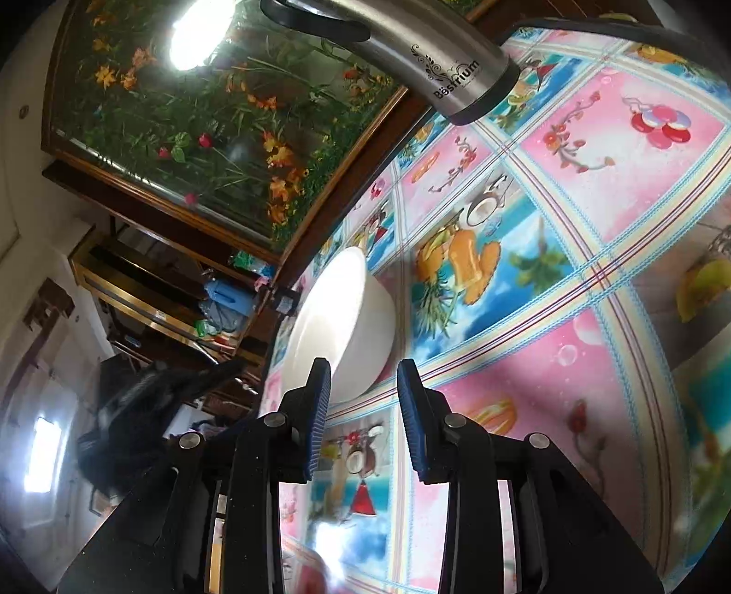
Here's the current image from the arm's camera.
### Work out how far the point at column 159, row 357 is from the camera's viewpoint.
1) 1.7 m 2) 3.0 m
2

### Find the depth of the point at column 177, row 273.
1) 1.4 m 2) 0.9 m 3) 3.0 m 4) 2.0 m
4

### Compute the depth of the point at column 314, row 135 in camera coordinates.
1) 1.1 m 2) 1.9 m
1

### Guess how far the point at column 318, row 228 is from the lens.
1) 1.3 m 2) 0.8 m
1

